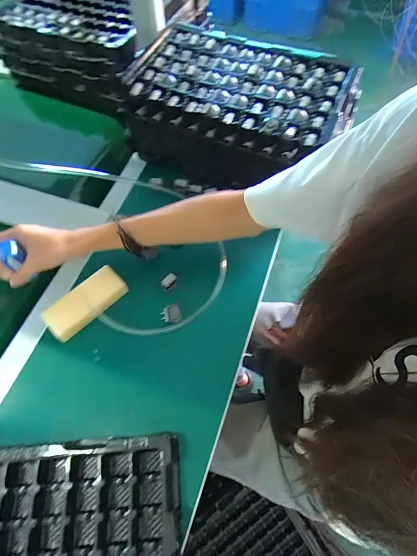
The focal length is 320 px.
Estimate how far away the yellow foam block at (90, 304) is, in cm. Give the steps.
Edges: (49, 330), (119, 276)
Real span ≈ 13.5 cm
Span in pixels = sqrt((119 - 49)^2 + (330 - 276)^2) = 88 px
Depth = focal length * real span / span in pixels = 320 * 13.5 / 88 = 49.1 cm
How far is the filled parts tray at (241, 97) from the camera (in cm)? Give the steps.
Edges: (122, 74), (352, 122)
Real span ≈ 41.1 cm
Span in pixels = sqrt((352 - 122)^2 + (122 - 74)^2) = 235 px
Depth = focal length * real span / span in pixels = 320 * 41.1 / 235 = 56.0 cm
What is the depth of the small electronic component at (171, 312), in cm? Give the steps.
Edges: (159, 314), (182, 314)
Real span ≈ 3.3 cm
Span in pixels = 182 - 159 = 23 px
Depth = focal length * real span / span in pixels = 320 * 3.3 / 23 = 45.9 cm
